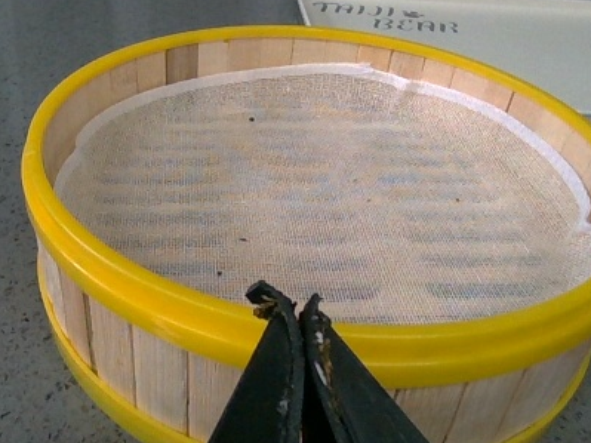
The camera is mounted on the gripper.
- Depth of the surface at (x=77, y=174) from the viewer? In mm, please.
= 224
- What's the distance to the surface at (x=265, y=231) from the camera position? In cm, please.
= 23
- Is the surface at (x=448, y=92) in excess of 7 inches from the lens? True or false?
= True
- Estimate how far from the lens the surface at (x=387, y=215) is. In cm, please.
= 25
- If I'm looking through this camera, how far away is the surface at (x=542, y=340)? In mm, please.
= 155
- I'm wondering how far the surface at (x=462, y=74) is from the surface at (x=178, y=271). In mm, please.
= 179
